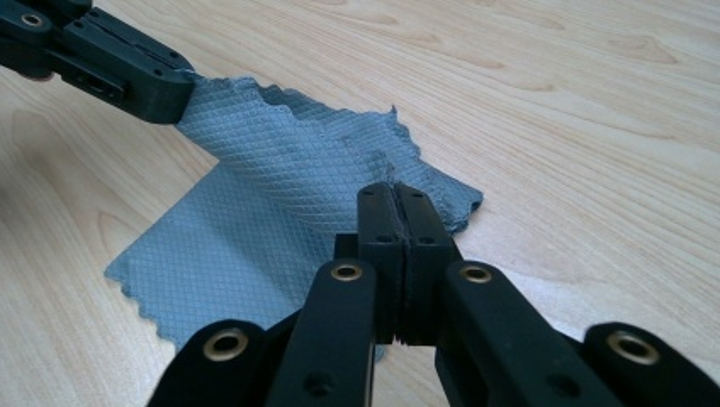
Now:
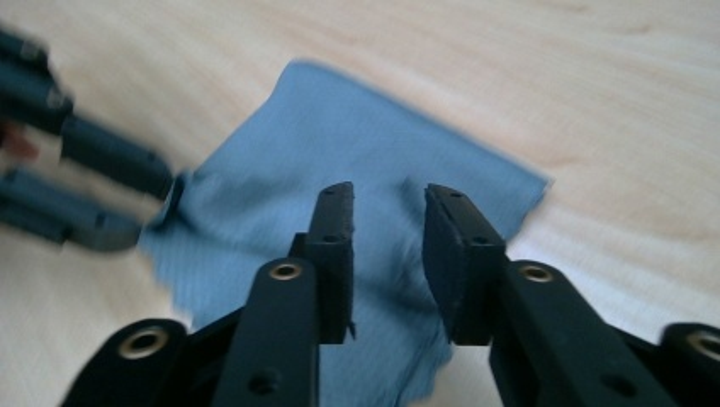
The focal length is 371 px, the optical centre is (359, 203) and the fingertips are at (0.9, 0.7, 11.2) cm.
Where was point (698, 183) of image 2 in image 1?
[581, 230]
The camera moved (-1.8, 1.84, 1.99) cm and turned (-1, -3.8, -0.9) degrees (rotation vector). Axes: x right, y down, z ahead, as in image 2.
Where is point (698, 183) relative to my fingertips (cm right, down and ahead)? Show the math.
Same point in image 1: (581, 230)
Lens distortion: small
With the camera's turn undone = (581, 230) rotated by (1, 3.8, 0.9) degrees = (615, 228)
Disparity in x = 615 - 698 = -83 px
Pixels from centre = 615 - 359 = 256 px
Depth = (focal length × move right - pixels from centre × move ahead) / disparity = (371 × (-1.8) - 256 × 1.99) / (-83) = (-667.8 - 509.44) / (-83) = -1177.24 / (-83) = 14.2 cm
Right of the camera = (x - centre x) × depth / focal length = (698 - 359) × 14.2 / 371 = 13.0 cm
Down from the camera = (y - centre y) × depth / focal length = (183 - 203) × 14.2 / 371 = -0.8 cm
From the fingertips = (right, down, depth) - fingertips = (13.0, -0.8, 14.2) - (0.9, 0.7, 11.2) = (12.1, -1.5, 3.0) cm
Would the fingertips close on that exact spot? no
